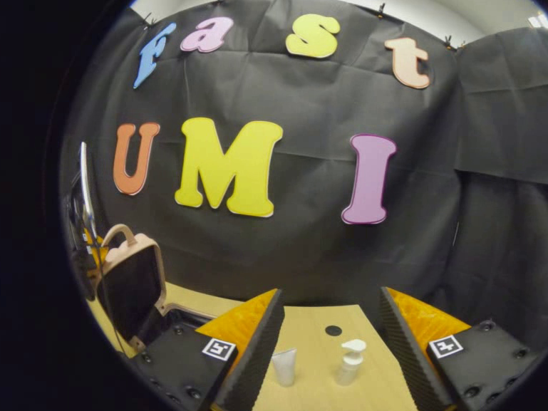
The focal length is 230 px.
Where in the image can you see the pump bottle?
[349,362]

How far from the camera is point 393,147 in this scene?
675 millimetres

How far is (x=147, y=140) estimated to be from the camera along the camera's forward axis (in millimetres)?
680

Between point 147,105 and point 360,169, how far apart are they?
30.61 inches

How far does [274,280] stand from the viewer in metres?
0.770

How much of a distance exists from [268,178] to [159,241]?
452mm

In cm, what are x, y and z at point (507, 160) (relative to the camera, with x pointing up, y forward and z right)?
(18.8, 48.5, 77.1)

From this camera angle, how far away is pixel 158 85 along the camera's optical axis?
658mm

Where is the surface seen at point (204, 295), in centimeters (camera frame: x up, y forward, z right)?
(-36.9, 79.2, -27.5)

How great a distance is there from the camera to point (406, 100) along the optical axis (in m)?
0.656

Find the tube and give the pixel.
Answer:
[284,366]

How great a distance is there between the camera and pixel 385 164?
0.682 m

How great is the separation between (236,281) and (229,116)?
2.034 feet

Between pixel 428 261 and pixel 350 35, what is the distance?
106.6 centimetres

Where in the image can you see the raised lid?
[132,283]

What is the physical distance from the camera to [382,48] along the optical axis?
25.13 inches

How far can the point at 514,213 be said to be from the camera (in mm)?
471
